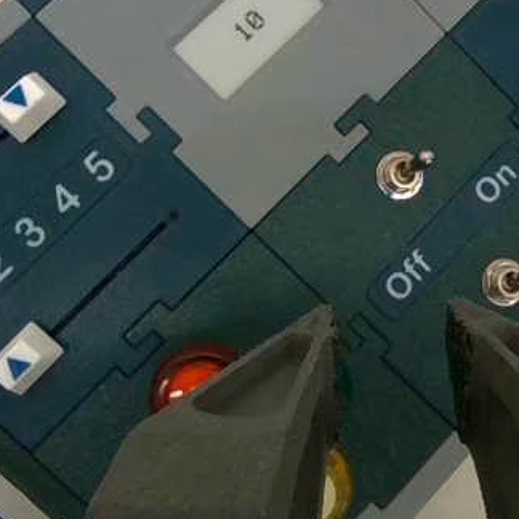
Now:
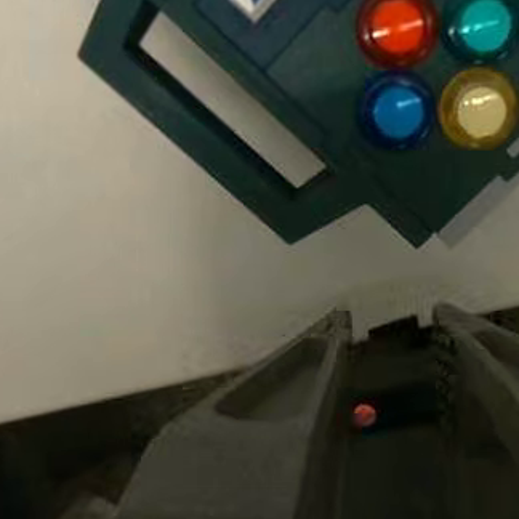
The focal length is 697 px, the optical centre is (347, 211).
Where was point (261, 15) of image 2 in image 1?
[28, 387]
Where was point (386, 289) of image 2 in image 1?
out of view
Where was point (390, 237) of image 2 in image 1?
out of view
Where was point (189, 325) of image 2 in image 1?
out of view
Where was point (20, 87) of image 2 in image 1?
out of view
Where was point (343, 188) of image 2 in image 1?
out of view
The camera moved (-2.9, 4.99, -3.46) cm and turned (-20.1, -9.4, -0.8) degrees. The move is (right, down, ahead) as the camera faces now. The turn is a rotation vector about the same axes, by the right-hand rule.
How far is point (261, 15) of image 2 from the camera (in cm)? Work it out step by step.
In image 1: (28, 387)
Lens distortion: small
Corrected for the turn = (28, 387) rotated by (20.1, 9.4, 0.8) degrees = (164, 132)
Shift in y = 132 − 15 = 117 px
Pixels from centre = 132 − 211 = -79 px
Depth = (focal length × move down − pixels from centre × move ahead) / shift = (697 × 4.99 − (-79) × (-3.46)) / 117 = (3478.03 − 273.34) / 117 = 3204.69 / 117 = 27.4 cm
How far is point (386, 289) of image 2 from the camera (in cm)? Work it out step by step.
In image 1: out of view, so can't triangulate
Estimated depth ≈ 40.4 cm
